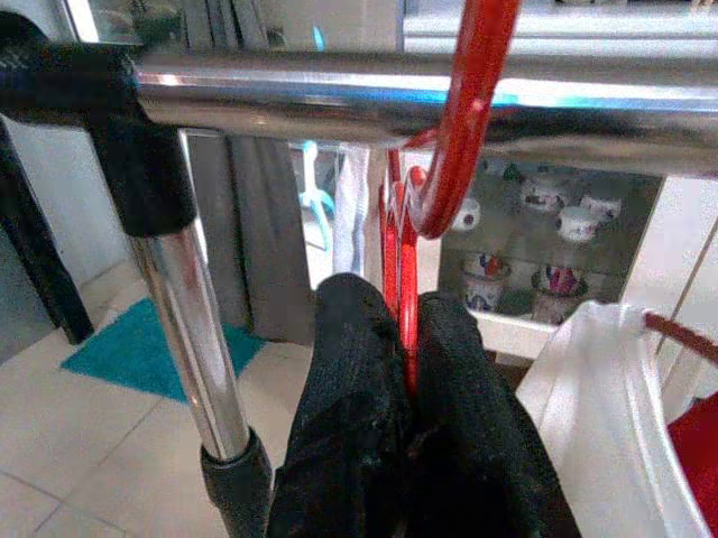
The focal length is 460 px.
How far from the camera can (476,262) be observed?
28.03 inches

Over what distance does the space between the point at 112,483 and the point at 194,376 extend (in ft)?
3.300

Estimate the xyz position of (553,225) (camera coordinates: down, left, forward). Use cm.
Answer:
(-5.3, -28.6, 66.2)

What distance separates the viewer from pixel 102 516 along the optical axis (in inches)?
35.43

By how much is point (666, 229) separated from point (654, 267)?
55 mm

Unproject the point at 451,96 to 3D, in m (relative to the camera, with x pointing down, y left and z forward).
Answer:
(-0.025, -0.014, 0.067)

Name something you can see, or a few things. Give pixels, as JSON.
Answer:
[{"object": "chrome rail", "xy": [381, 99]}, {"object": "red hanger", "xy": [471, 100]}]

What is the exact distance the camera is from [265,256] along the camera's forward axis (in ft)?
3.578

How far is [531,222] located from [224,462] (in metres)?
0.600

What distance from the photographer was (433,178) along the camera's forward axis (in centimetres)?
6.8

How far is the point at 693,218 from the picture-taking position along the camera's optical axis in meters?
0.502

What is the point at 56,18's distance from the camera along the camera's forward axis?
1215 millimetres

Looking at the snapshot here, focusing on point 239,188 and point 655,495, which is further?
point 239,188

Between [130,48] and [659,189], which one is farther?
[659,189]

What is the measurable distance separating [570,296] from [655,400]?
1.561ft

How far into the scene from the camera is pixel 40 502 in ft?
3.047

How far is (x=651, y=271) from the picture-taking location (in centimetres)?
55.4

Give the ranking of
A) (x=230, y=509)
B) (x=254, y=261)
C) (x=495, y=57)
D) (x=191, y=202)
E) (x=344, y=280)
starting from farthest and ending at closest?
(x=254, y=261), (x=230, y=509), (x=191, y=202), (x=344, y=280), (x=495, y=57)
